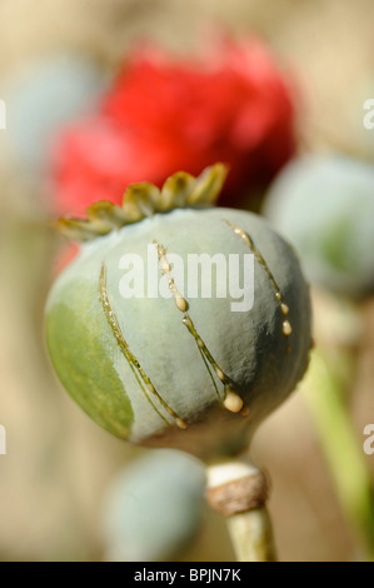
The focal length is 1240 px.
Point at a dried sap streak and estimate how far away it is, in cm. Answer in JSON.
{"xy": [202, 347], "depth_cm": 22.4}
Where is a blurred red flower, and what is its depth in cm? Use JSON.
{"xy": [179, 126], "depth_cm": 36.2}
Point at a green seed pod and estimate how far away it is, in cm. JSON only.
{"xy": [179, 332], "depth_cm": 22.3}
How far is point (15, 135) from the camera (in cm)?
42.4
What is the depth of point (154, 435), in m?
0.236
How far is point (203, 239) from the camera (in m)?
0.229
